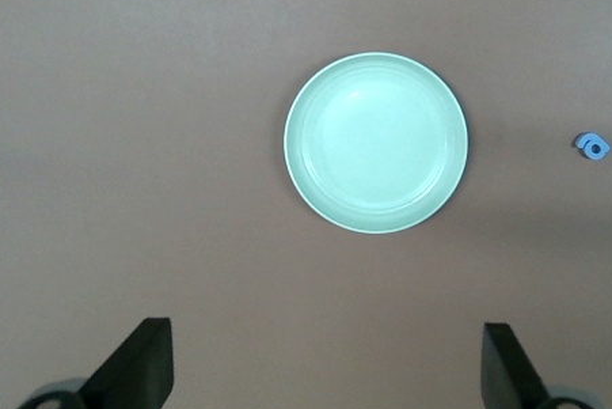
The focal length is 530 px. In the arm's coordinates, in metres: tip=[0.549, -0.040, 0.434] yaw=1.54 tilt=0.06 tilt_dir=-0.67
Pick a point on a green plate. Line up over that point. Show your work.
Green plate: pixel (375, 144)
Spot straight below the gripper: (366, 151)
Offset right in the picture ≈ 0.010 m
Offset up in the picture ≈ 0.008 m
Picture right, in the arm's axes = (cos(yaw), sin(yaw)) = (cos(1.54), sin(1.54)) = (0.031, 1.000)
Picture up, in the arm's axes = (-sin(yaw), cos(yaw)) = (-1.000, 0.031)
Move = offset right × picture right + offset up × picture up = 0.010 × (0.031, 1.000) + 0.008 × (-1.000, 0.031) = (-0.008, 0.010) m
New position = tip + move = (0.549, -0.040) + (-0.008, 0.010) = (0.541, -0.030) m
Length of the move = √((-0.008)² + 0.010²) = 0.013 m
Lined up to begin with (within 0.02 m)? 0.013 < 0.02, so yes
